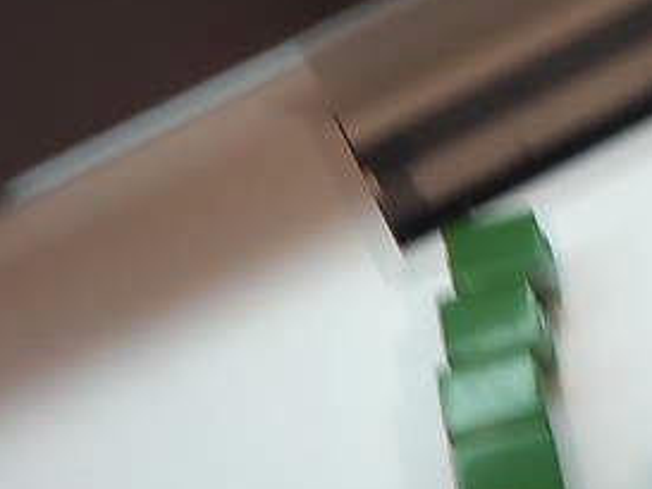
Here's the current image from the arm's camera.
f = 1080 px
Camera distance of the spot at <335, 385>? 53.3cm
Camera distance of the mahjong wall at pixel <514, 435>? 44.8cm
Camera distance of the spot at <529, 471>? 44.0cm
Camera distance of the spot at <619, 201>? 52.7cm
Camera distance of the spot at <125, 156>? 63.6cm
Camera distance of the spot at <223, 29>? 56.5cm
